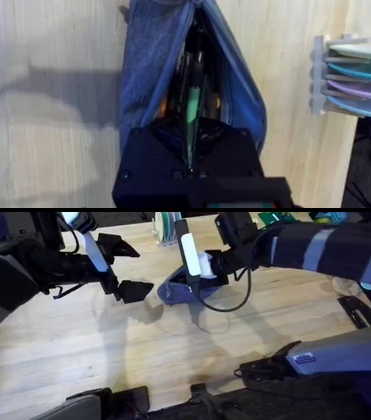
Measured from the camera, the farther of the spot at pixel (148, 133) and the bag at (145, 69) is the bag at (145, 69).
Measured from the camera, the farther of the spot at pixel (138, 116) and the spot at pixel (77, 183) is the spot at pixel (77, 183).
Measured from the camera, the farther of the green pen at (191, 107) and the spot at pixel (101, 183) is the spot at pixel (101, 183).
